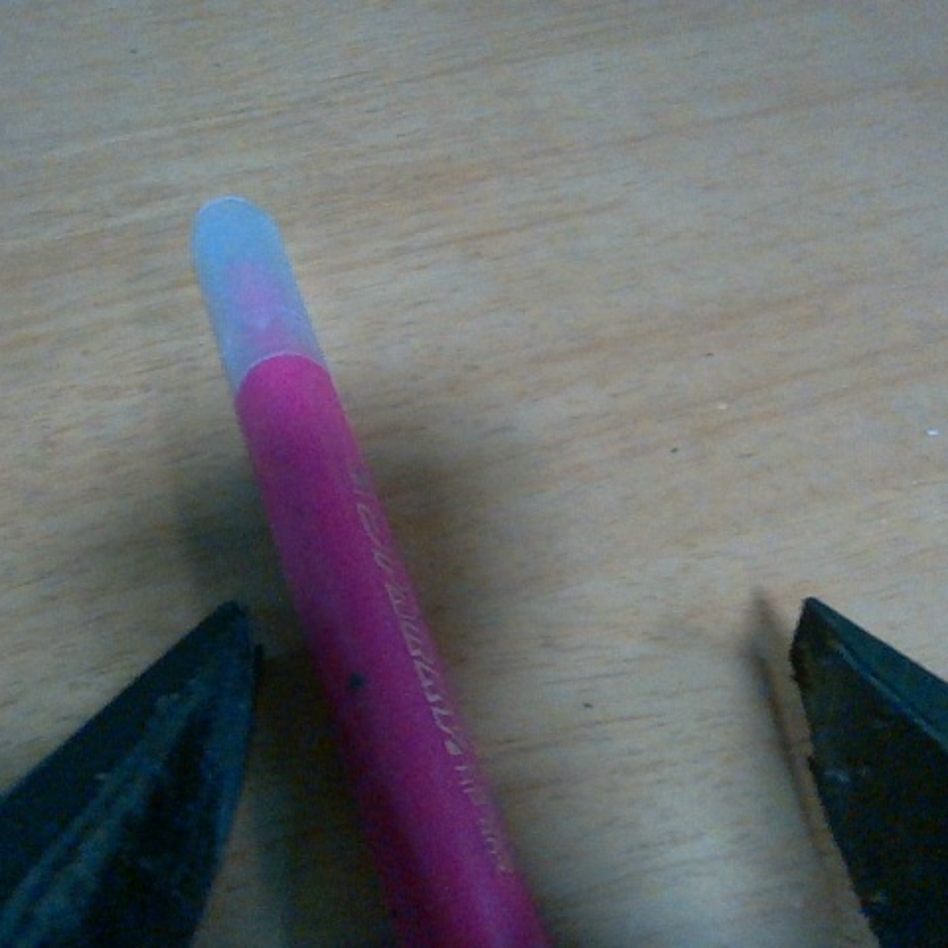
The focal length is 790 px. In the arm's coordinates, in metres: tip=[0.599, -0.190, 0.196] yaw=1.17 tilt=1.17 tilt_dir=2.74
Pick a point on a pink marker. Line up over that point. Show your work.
Pink marker: pixel (360, 615)
Going straight down, the gripper lands at: (508, 662)
Gap right in the image ≈ -0.020 m
Gap up in the image ≈ 0.000 m
Image right, in the arm's axes = (cos(yaw), sin(yaw)) = (cos(1.17), sin(1.17)) = (0.390, 0.921)
Image up, in the arm's axes = (-sin(yaw), cos(yaw)) = (-0.921, 0.390)
Move = gap right * image right + gap up * image up = -0.020 * (0.390, 0.921) + 0.000 * (-0.921, 0.390) = (-0.008, -0.018) m
New position = tip + move = (0.599, -0.190) + (-0.008, -0.018) = (0.591, -0.208) m
Distance to move = sqrt((-0.008)^2 + (-0.018)^2) = 0.01970 m
Lined up before moving (within 0.02 m)? 0.01970 < 0.02, so yes
